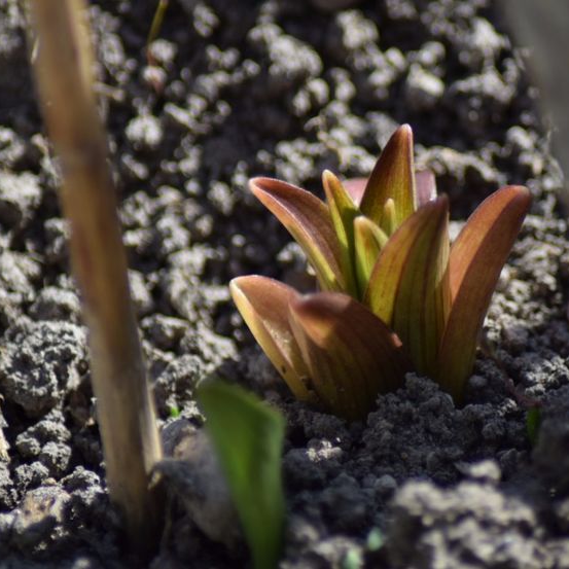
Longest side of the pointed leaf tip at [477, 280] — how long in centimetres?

3.8 centimetres

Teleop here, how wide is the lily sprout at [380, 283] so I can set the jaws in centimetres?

5.4 centimetres

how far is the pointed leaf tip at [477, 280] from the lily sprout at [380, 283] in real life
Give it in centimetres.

1.8 centimetres

